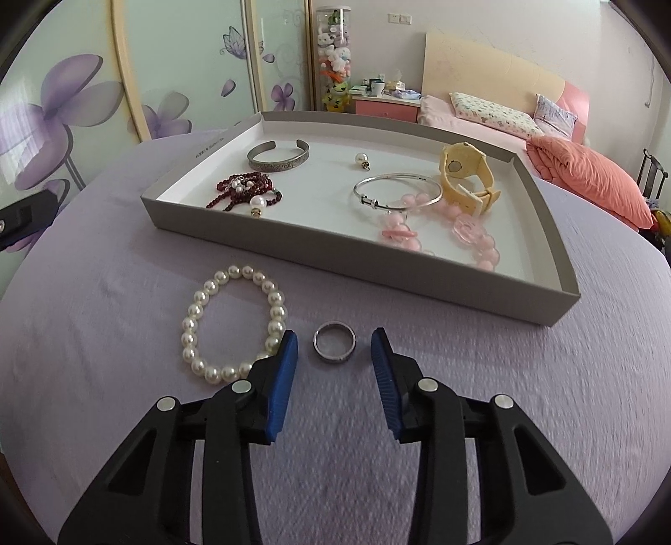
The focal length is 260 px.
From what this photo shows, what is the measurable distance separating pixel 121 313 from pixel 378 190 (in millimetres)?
226

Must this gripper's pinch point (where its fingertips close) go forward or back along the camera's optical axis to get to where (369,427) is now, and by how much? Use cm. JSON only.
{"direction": "back", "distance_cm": 2.8}

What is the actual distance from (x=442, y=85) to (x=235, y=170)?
6.452 feet

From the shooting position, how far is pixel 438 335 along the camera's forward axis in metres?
0.13

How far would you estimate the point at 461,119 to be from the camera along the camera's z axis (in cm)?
125.1

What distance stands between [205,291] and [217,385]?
0.06 meters

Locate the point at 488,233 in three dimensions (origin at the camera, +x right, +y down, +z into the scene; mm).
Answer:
(122, -31, 177)

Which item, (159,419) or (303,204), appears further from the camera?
(303,204)

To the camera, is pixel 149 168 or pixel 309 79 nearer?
pixel 149 168

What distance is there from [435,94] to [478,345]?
2.07 metres

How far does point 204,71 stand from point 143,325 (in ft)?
3.87

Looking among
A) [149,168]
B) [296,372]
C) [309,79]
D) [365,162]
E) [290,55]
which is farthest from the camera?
[309,79]

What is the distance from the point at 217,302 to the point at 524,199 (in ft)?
0.90

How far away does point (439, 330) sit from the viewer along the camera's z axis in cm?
13.1

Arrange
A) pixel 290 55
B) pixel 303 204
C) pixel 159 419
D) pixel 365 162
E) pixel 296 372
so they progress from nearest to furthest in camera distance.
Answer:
pixel 159 419
pixel 296 372
pixel 303 204
pixel 365 162
pixel 290 55

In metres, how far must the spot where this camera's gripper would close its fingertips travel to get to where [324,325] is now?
0.01

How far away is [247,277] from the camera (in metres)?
0.15

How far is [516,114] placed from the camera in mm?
1223

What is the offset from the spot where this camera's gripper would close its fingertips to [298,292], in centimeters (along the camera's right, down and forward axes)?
(-2.2, -2.5, 1.9)

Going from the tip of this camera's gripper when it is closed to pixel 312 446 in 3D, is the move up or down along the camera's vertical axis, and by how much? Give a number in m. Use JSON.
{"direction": "down", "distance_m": 0.041}

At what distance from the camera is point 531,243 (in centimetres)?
16.7

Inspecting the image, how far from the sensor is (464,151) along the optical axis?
7.96 inches

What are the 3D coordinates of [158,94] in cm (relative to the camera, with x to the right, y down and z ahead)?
(-63.1, -63.7, 59.5)

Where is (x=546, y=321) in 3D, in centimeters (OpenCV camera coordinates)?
(13.3, 3.1, 12.0)

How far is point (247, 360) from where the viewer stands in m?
0.12

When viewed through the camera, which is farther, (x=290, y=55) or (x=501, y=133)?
(x=290, y=55)

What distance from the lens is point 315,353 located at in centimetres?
12.6
